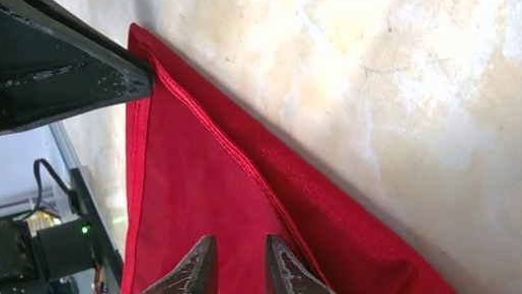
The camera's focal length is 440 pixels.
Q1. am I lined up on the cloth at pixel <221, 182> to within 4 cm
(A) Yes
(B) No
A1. A

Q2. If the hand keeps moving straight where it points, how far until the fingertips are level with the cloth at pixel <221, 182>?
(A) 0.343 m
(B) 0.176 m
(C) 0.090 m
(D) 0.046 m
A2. D

